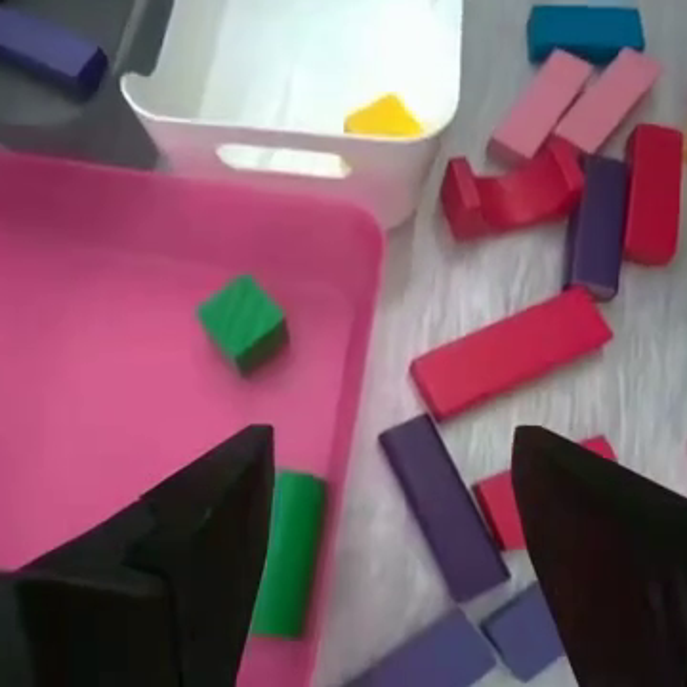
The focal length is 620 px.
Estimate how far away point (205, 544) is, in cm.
7.1
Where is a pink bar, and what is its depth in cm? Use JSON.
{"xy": [621, 86], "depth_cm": 33.1}
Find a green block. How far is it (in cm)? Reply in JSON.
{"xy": [243, 321], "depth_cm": 26.7}
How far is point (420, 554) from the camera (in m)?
0.265
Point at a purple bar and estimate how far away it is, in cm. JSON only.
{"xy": [472, 565], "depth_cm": 24.8}
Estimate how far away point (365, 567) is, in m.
0.263
